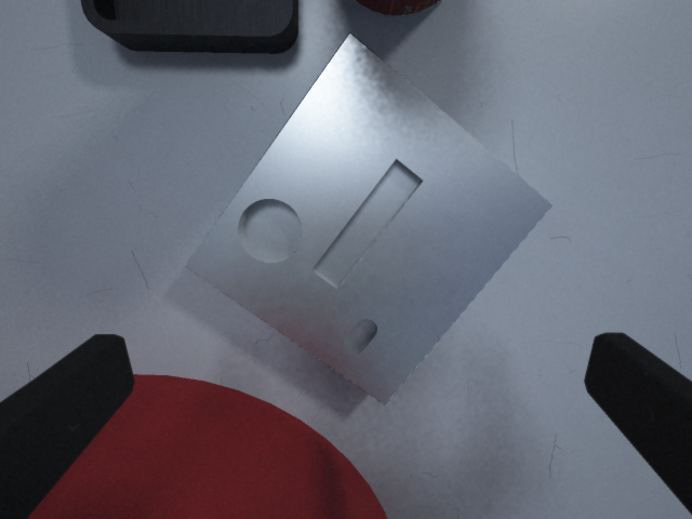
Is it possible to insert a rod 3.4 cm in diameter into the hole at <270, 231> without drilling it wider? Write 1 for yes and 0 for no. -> 0
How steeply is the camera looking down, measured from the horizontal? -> 80°.
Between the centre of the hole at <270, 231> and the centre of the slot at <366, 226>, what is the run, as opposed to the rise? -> 3.5 cm.
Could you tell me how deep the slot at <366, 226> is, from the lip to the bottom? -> 0.5 cm.
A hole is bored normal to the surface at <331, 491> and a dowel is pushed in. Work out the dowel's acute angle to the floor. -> 5°.
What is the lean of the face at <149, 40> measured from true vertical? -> 0°.
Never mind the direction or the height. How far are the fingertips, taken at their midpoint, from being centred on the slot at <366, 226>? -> 2.4 cm.
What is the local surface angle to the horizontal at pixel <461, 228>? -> 0°.
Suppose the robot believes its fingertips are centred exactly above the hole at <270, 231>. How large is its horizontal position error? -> 3.7 cm.
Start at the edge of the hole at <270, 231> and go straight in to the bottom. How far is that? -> 0.8 cm.
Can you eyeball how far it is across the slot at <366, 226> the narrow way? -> 1.3 cm.
